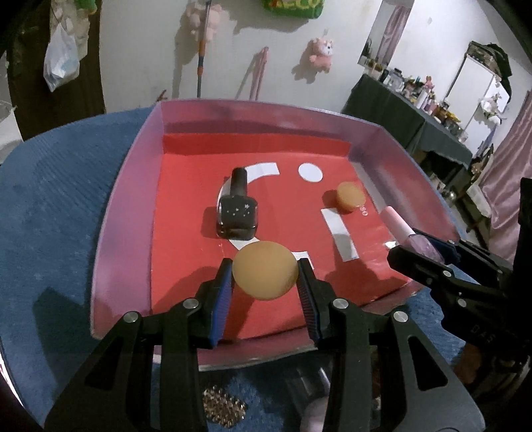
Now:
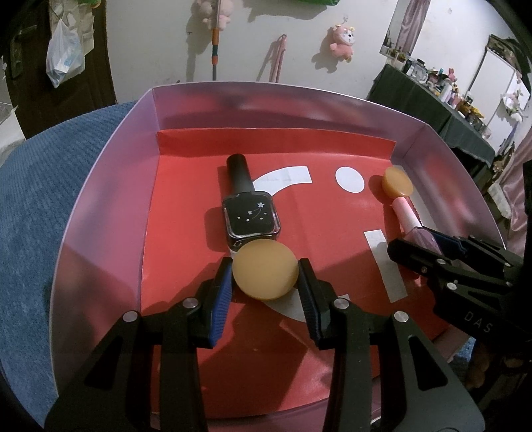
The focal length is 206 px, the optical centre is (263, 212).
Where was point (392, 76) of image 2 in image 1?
[369, 85]
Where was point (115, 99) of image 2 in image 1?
[103, 104]
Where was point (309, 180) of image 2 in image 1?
[277, 172]
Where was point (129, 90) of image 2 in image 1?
[118, 97]
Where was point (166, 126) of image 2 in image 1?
[169, 130]
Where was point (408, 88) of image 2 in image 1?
[384, 96]
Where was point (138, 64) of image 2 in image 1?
[128, 72]
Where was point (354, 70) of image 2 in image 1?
[333, 81]
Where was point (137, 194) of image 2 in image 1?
[151, 178]
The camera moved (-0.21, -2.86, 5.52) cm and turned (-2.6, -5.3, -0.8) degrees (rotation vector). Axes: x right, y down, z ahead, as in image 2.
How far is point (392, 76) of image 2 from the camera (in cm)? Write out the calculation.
Same point in image 1: (369, 85)
Lens distortion: too large to triangulate
Depth: about 96.3 cm
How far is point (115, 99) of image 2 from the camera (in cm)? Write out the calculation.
Same point in image 1: (103, 104)
Lens distortion: too large to triangulate
Depth: about 94.3 cm
